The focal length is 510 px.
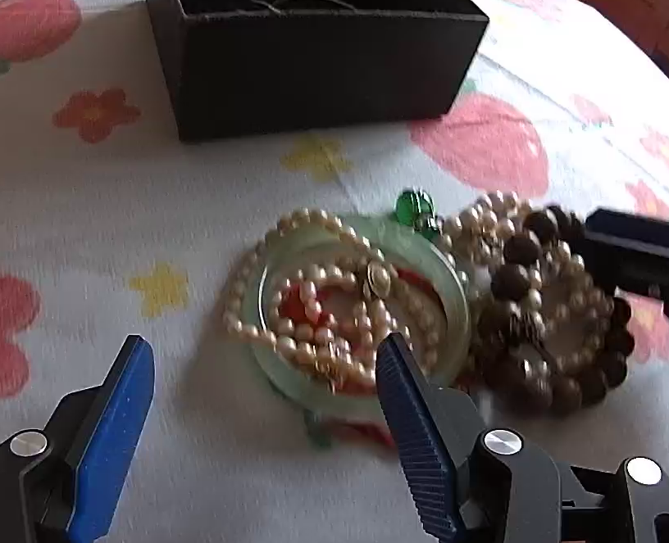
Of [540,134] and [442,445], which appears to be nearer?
[442,445]

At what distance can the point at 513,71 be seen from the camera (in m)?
0.28

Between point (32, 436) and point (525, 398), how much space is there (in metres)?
0.13

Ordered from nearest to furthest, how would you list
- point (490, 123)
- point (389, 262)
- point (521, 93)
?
point (389, 262), point (490, 123), point (521, 93)

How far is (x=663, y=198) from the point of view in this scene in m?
0.24

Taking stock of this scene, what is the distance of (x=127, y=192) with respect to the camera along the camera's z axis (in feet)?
0.54

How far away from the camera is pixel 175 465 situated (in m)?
0.12

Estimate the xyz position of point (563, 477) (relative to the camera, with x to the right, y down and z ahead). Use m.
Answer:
(0.042, 0.037, 0.079)

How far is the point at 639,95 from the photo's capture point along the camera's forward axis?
312 millimetres

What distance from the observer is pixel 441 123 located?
0.23 m

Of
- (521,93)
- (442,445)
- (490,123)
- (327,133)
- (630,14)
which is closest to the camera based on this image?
(442,445)

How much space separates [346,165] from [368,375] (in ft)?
0.30

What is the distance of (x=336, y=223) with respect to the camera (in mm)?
162

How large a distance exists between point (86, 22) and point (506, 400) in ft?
0.85

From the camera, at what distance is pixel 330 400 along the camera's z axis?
0.14m

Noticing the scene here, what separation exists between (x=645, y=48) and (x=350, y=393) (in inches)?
54.65

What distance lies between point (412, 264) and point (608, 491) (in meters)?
0.11

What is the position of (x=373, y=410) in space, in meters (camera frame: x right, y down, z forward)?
(0.011, 0.039, 0.137)

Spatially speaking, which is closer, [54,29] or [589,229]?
[589,229]

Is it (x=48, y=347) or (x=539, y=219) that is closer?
(x=48, y=347)

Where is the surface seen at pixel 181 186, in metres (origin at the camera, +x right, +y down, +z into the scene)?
(-0.054, -0.030, 0.173)

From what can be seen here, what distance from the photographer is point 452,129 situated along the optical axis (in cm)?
22.5

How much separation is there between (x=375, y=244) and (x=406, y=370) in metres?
0.07
